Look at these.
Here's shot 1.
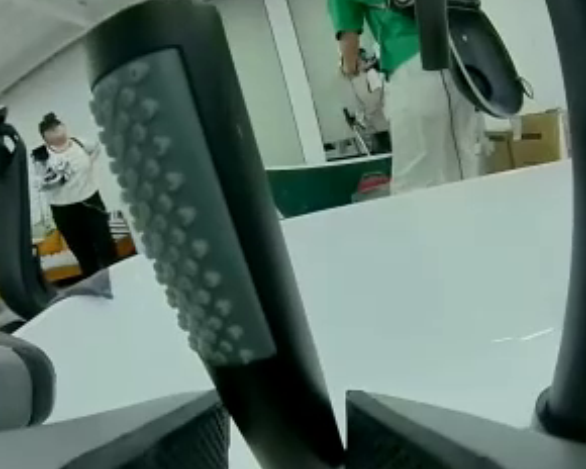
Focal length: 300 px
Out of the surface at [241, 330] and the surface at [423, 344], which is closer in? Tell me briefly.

That would be the surface at [241, 330].

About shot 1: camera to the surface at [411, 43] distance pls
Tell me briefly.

About 1.0 m.

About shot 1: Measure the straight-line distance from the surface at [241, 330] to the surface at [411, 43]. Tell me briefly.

It's about 1.3 m.

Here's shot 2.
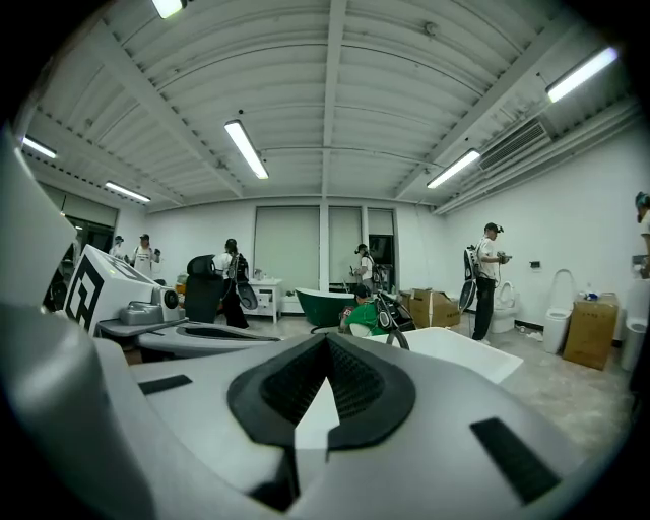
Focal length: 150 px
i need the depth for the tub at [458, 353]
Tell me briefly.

That's 0.8 m.

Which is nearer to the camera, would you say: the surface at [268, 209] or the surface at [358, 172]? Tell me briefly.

the surface at [358, 172]

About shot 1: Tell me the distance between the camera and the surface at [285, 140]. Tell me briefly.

The surface at [285, 140] sits about 3.2 m away.

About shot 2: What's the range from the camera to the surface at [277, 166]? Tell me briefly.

I'd say 2.6 m.

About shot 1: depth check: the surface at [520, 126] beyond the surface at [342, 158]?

No

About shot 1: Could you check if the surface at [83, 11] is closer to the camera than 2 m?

No

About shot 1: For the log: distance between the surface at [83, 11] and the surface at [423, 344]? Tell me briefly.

About 4.1 m apart.

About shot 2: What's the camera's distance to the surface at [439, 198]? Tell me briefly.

Maybe 3.4 m.

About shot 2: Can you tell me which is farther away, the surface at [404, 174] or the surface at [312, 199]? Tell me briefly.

The surface at [312, 199] is farther.

